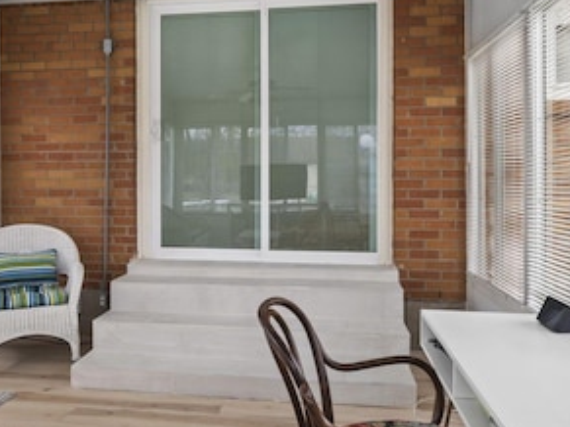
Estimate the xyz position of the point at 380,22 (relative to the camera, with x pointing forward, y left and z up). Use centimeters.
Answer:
(441, -69, 140)

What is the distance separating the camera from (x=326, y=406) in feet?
6.27

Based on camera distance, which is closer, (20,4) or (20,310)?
(20,310)

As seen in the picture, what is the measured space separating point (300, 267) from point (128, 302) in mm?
1277

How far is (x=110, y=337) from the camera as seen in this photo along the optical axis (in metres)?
3.83

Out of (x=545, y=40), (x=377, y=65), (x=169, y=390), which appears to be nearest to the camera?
(x=545, y=40)

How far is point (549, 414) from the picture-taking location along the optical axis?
1.27m

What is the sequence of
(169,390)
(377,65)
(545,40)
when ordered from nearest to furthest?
(545,40)
(169,390)
(377,65)

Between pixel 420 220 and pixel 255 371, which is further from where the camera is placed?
pixel 420 220

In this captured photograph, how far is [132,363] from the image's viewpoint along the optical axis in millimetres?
3704

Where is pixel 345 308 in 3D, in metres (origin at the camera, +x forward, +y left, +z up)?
(4.02, -0.39, -0.62)

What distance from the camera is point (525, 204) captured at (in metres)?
3.15

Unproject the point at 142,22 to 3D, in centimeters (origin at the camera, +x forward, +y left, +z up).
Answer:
(456, 113, 149)

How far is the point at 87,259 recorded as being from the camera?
4.69m

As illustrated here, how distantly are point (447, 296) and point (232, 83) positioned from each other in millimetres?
2245

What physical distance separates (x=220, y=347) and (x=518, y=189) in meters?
1.95

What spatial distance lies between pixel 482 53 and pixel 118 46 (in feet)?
8.78

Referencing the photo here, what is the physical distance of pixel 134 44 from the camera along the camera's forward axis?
15.0 ft

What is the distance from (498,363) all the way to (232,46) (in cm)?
349

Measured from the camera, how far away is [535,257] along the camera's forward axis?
301 cm

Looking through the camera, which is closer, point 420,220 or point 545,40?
point 545,40

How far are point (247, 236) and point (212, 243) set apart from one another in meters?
0.29

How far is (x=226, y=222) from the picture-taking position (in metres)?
4.60
